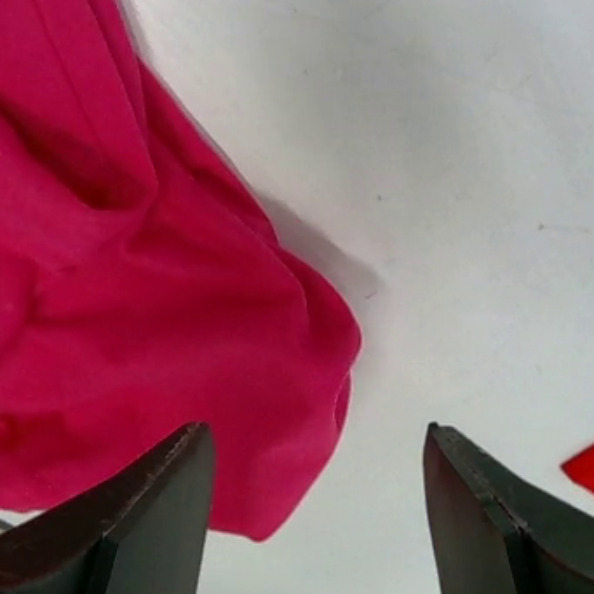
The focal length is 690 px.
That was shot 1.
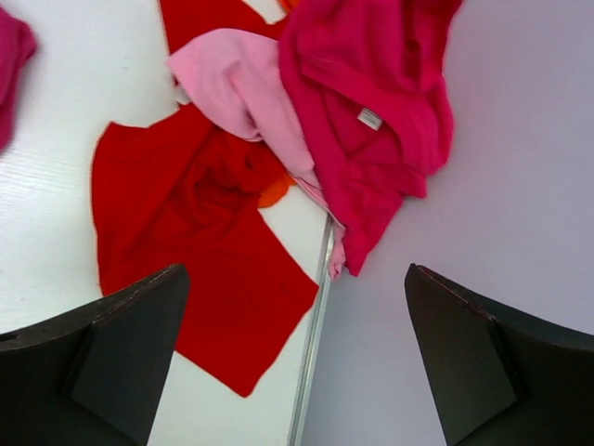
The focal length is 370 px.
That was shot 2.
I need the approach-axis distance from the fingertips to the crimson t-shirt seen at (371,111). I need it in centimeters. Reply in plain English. 27.7 centimeters more.
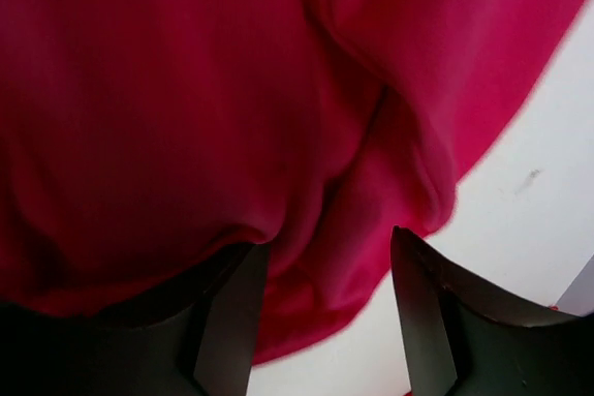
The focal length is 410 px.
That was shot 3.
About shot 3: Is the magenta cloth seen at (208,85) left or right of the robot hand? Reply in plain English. Looks like left.
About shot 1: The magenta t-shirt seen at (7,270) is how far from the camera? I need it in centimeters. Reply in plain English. Estimated at 21.4 centimeters.
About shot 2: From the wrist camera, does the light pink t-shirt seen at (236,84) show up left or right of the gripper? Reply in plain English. Looks like left.
